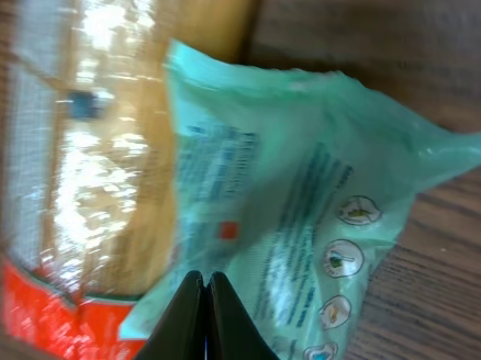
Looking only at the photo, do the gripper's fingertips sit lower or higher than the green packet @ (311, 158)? Lower.
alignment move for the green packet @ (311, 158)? Right by 2.8 cm; up by 3.3 cm.
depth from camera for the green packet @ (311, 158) Roughly 9.4 cm.
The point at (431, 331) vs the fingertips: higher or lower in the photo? Lower.
